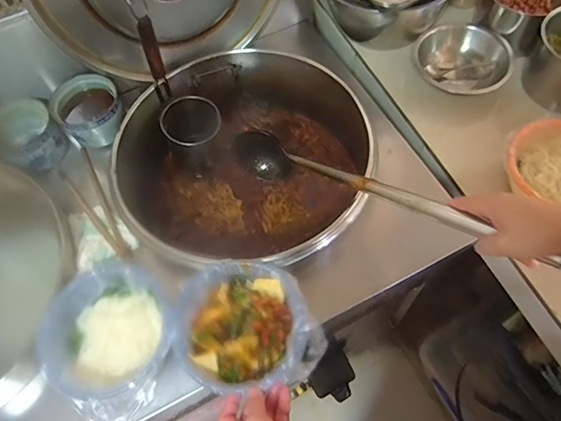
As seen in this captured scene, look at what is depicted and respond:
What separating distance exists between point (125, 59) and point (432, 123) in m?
0.644

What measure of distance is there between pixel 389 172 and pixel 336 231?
0.503 feet

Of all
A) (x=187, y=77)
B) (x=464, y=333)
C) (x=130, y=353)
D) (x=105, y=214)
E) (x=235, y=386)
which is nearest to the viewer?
(x=235, y=386)

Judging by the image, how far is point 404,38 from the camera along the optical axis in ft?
3.013

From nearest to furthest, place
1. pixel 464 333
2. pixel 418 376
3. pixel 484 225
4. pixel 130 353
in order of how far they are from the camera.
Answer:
pixel 484 225 → pixel 130 353 → pixel 464 333 → pixel 418 376

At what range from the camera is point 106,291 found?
2.231 ft

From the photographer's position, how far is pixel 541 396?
1017mm

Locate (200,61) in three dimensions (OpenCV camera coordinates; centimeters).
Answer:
(-15.9, -29.7, 88.0)

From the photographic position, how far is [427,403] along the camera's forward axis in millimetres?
1371

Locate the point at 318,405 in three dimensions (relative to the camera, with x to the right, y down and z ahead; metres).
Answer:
(0.117, 0.596, 1.335)

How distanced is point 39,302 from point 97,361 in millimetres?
459

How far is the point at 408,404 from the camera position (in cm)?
136.5

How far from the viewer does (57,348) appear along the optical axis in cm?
64.1

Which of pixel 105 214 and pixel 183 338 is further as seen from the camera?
pixel 105 214

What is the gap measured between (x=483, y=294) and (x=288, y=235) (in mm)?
573

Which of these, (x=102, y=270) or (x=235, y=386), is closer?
(x=235, y=386)

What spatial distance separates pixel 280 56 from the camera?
2.900ft

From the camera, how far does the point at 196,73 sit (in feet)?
2.915

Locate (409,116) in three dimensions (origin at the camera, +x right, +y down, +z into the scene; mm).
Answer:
(271, -197, 911)

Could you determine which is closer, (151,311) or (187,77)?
(151,311)

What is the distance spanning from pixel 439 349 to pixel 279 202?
673mm

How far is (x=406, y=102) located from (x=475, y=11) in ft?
1.007

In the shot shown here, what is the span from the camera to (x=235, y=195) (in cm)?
91.6
